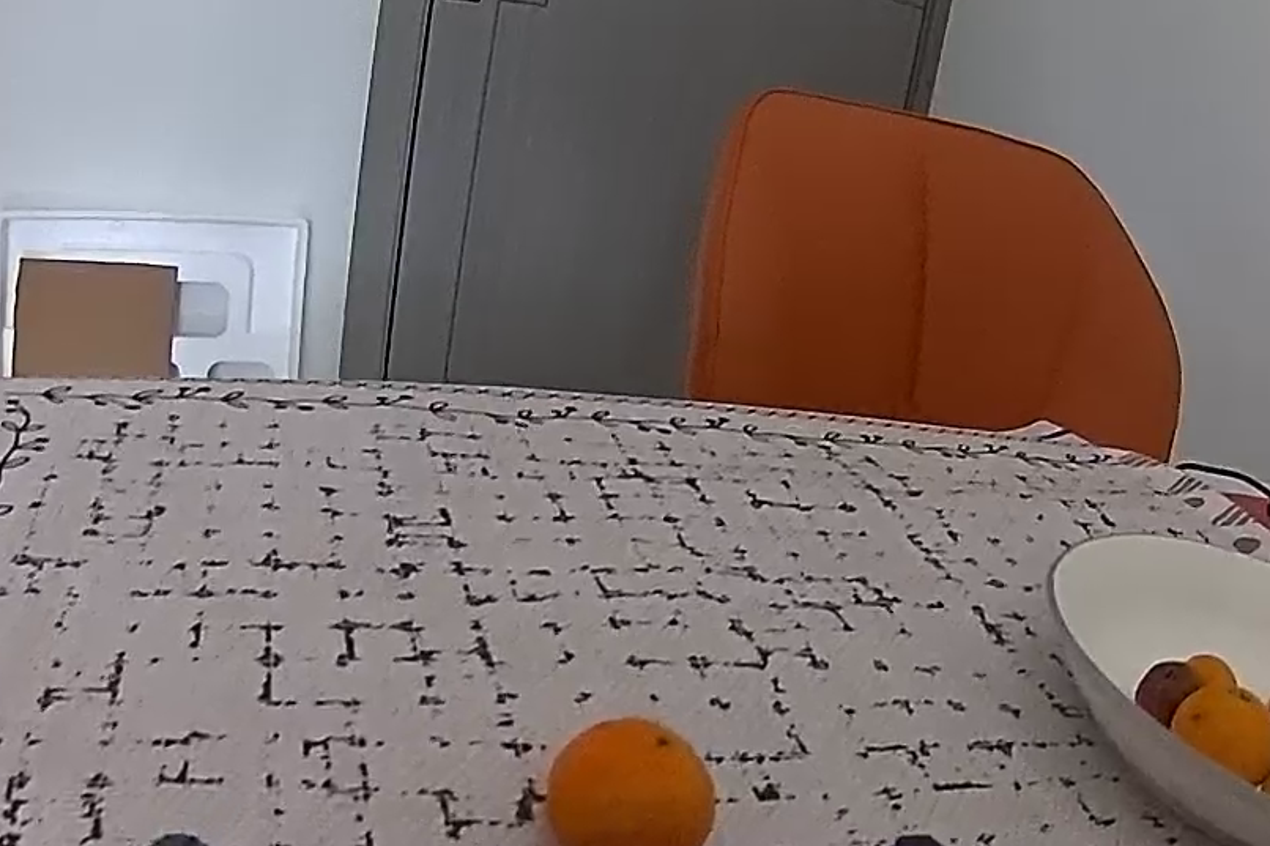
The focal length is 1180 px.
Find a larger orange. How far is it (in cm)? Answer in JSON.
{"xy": [631, 797], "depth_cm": 27.1}
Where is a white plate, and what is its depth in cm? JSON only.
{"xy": [1138, 605], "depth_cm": 41.6}
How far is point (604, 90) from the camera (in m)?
1.628
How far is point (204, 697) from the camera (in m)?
0.310
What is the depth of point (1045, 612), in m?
0.443
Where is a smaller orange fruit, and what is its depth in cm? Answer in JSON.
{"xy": [1226, 727], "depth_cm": 32.9}
